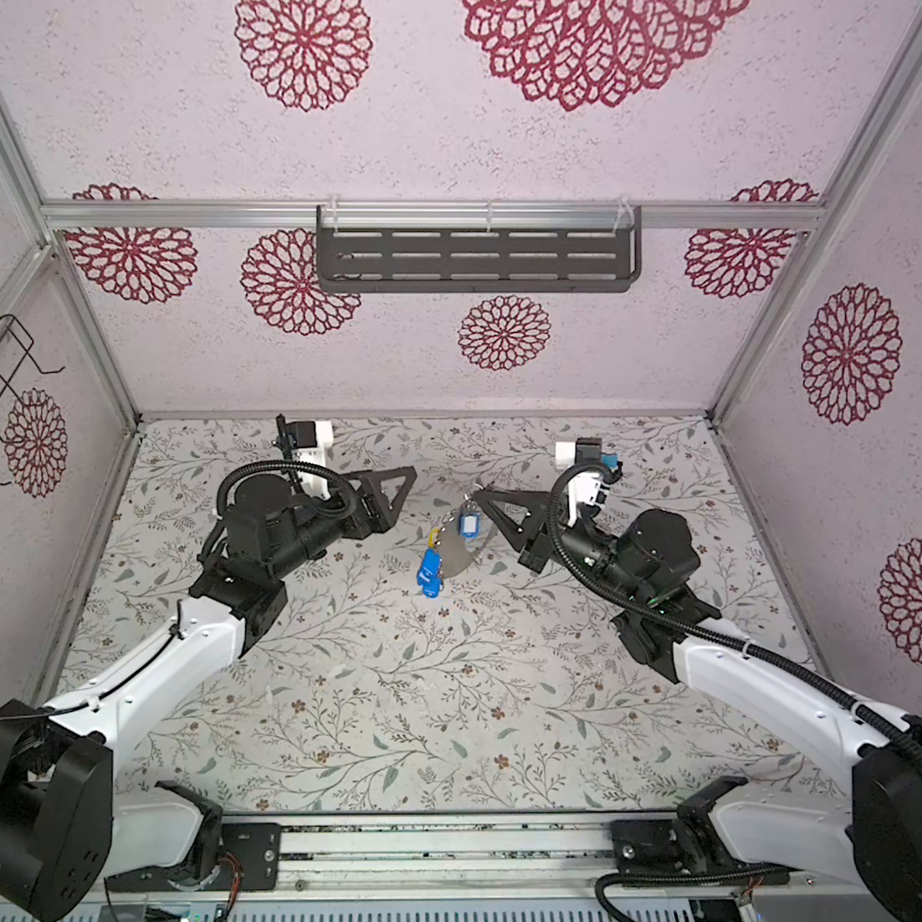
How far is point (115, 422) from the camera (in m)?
1.255
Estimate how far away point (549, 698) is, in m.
0.885
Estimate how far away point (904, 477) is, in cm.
83.8
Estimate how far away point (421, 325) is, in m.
1.133
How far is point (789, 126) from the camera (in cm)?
87.4
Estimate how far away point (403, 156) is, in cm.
89.9
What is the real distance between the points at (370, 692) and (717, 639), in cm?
49.1
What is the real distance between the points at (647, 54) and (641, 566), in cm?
66.7
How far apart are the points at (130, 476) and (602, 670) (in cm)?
87.6
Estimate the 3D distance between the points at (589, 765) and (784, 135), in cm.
91.5
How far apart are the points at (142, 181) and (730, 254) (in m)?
0.935
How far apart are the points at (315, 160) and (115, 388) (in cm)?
59.2
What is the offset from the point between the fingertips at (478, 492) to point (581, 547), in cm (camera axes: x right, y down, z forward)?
10.1, 5.7, -5.6
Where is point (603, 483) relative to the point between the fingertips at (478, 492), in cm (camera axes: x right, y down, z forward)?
12.5, -1.1, -5.7
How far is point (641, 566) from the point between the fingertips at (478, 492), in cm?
19.4
